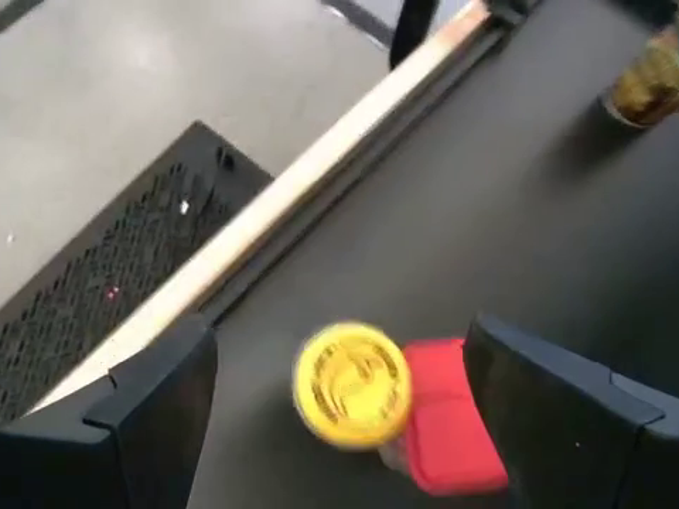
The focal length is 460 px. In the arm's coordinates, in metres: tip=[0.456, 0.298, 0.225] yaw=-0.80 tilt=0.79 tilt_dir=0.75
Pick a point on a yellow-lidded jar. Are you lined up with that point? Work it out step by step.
Yellow-lidded jar: at (351, 369)
Spot straight below the gripper: (318, 395)
Offset right in the image ~ 0.013 m
Offset up in the image ~ 0.011 m
Image right, in the arm's axes = (cos(yaw), sin(yaw)) = (cos(-0.80), sin(-0.80)) = (0.697, -0.717)
Image up, in the arm's axes = (-sin(yaw), cos(yaw)) = (0.717, 0.697)
Move = offset right * image right + offset up * image up = 0.013 * (0.697, -0.717) + 0.011 * (0.717, 0.697) = (0.017, -0.002) m
New position = tip + move = (0.456, 0.298) + (0.017, -0.002) = (0.473, 0.296) m
Length of the move = sqrt(0.017**2 + (-0.002)**2) = 0.017 m
Lined up (within 0.02 m)? 0.017 < 0.02, so yes
